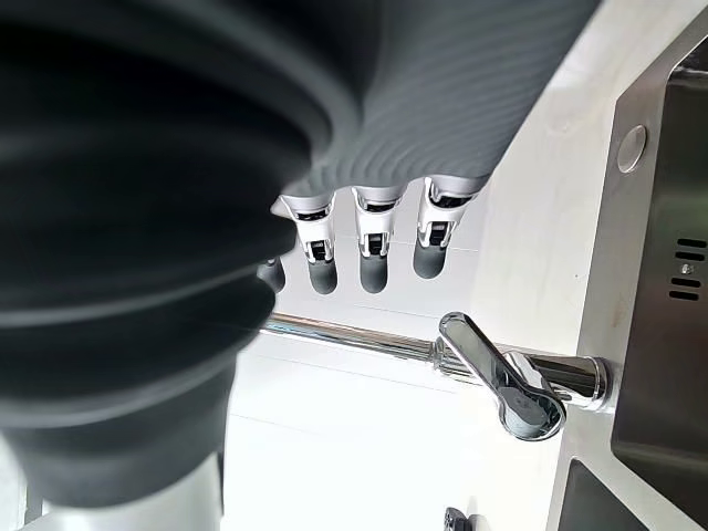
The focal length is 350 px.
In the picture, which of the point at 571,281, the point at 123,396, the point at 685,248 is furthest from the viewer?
the point at 571,281

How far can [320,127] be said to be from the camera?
66 mm

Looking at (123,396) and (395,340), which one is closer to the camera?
(123,396)

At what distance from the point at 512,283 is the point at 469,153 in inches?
23.98

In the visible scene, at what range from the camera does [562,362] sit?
0.872 ft

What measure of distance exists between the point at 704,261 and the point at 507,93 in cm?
29.2

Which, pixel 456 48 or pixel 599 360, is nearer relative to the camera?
pixel 456 48

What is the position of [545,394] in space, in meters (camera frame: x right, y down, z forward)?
(0.128, 0.068, 0.214)

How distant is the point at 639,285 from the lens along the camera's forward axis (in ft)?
0.838

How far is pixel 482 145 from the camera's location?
83mm

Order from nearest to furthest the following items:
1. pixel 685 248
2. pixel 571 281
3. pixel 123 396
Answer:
pixel 123 396 → pixel 685 248 → pixel 571 281

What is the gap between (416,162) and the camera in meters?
0.087

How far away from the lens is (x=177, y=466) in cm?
6.3

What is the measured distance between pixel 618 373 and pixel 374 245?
9.19 inches

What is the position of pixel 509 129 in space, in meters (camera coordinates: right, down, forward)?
(0.040, -0.035, 0.080)

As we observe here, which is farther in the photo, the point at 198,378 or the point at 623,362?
the point at 623,362

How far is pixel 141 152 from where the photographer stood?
0.047 metres

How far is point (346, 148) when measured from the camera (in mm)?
79

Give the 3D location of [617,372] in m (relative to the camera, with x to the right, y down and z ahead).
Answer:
(0.212, 0.067, 0.263)

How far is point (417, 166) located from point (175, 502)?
91 mm

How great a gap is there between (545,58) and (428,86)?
0.067 feet

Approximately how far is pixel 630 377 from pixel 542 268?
282mm

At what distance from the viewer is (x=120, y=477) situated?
0.190ft
